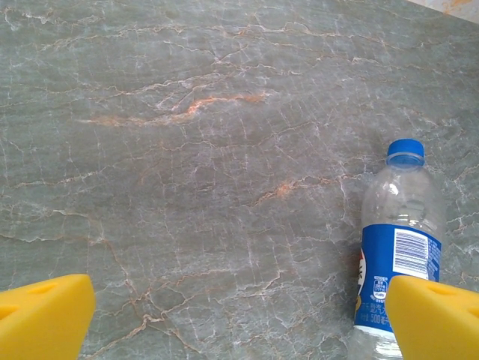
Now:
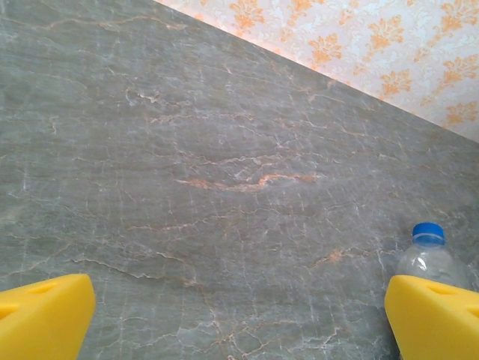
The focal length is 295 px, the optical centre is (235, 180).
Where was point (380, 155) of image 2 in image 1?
[354, 59]
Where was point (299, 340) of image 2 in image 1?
[233, 289]
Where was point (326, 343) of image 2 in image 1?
[266, 289]
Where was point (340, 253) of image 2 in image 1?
[291, 185]
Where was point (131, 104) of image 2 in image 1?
[13, 29]
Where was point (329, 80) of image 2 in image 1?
out of view
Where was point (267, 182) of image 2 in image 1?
[199, 109]
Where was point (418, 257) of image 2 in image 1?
[390, 182]
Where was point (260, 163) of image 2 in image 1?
[191, 86]
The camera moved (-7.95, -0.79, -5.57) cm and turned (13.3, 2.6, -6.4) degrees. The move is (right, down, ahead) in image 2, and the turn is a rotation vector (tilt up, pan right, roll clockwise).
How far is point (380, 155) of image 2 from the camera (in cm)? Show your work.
Same point in image 1: (354, 59)
Lens distortion: small
With the camera's turn undone = (354, 59) rotated by (-13.3, -2.6, 6.4) degrees = (340, 146)
Shift in x = 340 - 380 = -40 px
Pixels from centre = 340 - 235 = 105 px
Depth = (focal length * move right - pixels from centre * move ahead) / shift = (295 * (-7.95) - 105 * (-5.57)) / (-40) = (-2345.25 - (-584.85)) / (-40) = -1760.4 / (-40) = 44.0 cm
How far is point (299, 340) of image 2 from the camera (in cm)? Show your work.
Same point in image 1: (233, 289)
Lens distortion: small
With the camera's turn undone = (233, 289) rotated by (-13.3, -2.6, 6.4) degrees = (201, 374)
Shift in x = 201 - 299 = -98 px
Pixels from centre = 201 - 235 = -34 px
Depth = (focal length * move right - pixels from centre * move ahead) / shift = (295 * (-7.95) - (-34) * (-5.57)) / (-98) = (-2345.25 - 189.38) / (-98) = -2534.63 / (-98) = 25.9 cm
